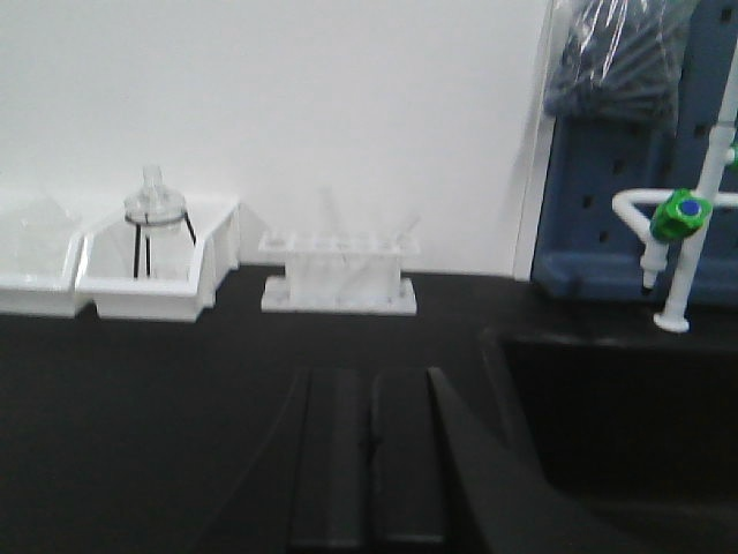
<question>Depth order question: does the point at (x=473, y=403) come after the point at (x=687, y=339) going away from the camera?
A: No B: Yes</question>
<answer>A: No</answer>
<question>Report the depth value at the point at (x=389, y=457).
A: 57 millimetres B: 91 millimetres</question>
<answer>B: 91 millimetres</answer>
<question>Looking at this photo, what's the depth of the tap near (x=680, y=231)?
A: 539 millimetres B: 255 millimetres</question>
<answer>A: 539 millimetres</answer>
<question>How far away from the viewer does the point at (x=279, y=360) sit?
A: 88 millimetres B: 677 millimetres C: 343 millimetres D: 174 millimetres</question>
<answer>B: 677 millimetres</answer>
